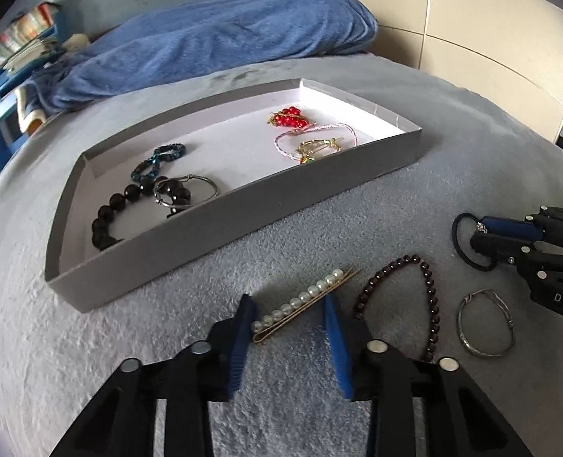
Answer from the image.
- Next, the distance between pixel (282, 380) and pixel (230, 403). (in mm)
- Somewhere around 26 mm.
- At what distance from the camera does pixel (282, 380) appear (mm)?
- Roughly 91 mm.
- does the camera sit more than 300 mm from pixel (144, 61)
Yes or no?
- yes
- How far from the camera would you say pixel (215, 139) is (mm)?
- Looks like 239 mm.
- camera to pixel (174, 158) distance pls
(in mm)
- 217 mm or so.
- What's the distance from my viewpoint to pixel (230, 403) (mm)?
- It's 84 mm away.
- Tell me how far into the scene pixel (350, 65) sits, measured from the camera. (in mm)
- I'd estimate 574 mm.
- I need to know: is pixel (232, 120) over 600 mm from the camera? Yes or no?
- no
